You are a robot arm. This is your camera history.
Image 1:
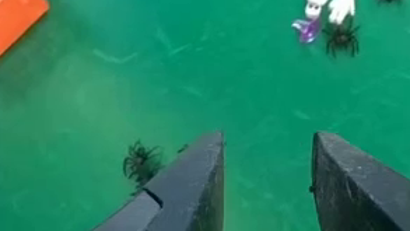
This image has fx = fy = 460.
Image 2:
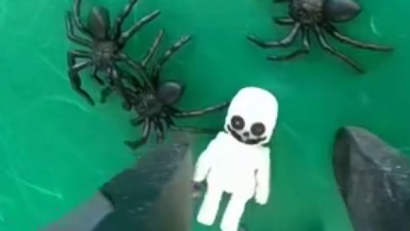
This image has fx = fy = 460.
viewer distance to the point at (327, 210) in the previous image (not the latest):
94 millimetres
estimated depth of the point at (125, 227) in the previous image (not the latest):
65 millimetres
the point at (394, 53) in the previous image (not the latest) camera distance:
329 millimetres
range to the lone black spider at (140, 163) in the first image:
363 millimetres
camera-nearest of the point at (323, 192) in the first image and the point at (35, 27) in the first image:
the point at (323, 192) in the first image
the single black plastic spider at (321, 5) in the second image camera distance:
98 millimetres
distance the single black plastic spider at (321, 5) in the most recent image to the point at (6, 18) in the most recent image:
90 millimetres
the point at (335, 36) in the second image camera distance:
98 millimetres
